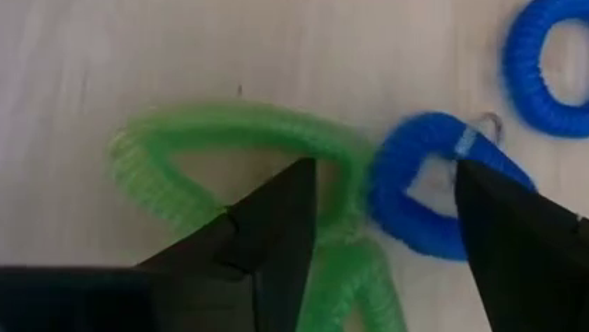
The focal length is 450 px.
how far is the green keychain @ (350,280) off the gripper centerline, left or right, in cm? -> 0.9 cm to the left
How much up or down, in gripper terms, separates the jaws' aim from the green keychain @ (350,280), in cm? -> 2.2 cm down
